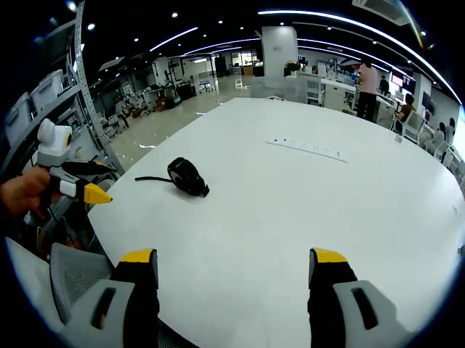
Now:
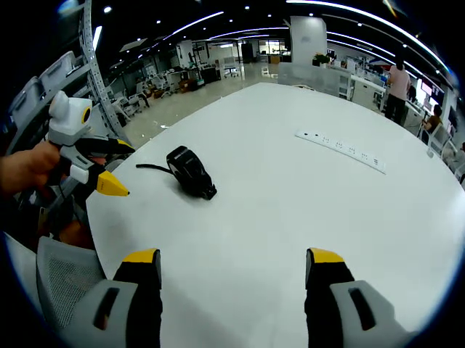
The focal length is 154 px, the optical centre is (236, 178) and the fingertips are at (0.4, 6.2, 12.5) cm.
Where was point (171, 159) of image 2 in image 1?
[172, 168]
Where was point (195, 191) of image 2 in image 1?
[193, 192]
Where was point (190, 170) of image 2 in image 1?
[189, 175]
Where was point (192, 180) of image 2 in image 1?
[190, 182]
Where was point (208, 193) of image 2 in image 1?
[203, 192]
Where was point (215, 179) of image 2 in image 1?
[206, 181]
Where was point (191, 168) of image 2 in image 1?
[189, 173]
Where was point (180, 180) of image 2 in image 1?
[179, 186]
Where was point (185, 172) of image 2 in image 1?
[185, 176]
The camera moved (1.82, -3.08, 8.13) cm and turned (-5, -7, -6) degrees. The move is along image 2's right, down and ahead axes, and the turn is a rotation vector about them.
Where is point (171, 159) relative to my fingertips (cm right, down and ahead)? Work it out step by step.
In image 1: (172, 168)
Lens distortion: small
With the camera's turn undone = (172, 168) rotated by (5, 7, 6) degrees = (195, 150)
Parallax in x = 195 - 171 = 24 px
Pixels from centre = 195 - 236 = -41 px
Depth = (focal length * move right - pixels from centre * move ahead) / parallax = (154 * 1.82 - (-41) * 8.13) / 24 = (280.28 - (-333.33)) / 24 = 613.61 / 24 = 25.6 cm
Right of the camera ~ -11.6 cm
Down from the camera ~ -3.3 cm
Offset = (right, down, depth) - fingertips = (-11.6, -3.3, 25.6) - (0.4, 6.2, 12.5) = (-12.0, -9.5, 13.1) cm
Between the fingers? no
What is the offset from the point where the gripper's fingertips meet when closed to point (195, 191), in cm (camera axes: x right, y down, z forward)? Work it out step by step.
In image 1: (193, 192)
Lens distortion: small
With the camera's turn undone = (193, 192) rotated by (5, 7, 6) degrees = (212, 175)
Parallax in x = 212 - 195 = 17 px
Pixels from centre = 212 - 236 = -24 px
Depth = (focal length * move right - pixels from centre * move ahead) / parallax = (154 * 1.82 - (-24) * 8.13) / 17 = (280.28 - (-195.12)) / 17 = 475.4 / 17 = 28.0 cm
Right of the camera ~ -7.6 cm
Down from the camera ~ 2.5 cm
Offset = (right, down, depth) - fingertips = (-7.6, 2.5, 28.0) - (0.4, 6.2, 12.5) = (-8.0, -3.7, 15.5) cm
Between the fingers? no
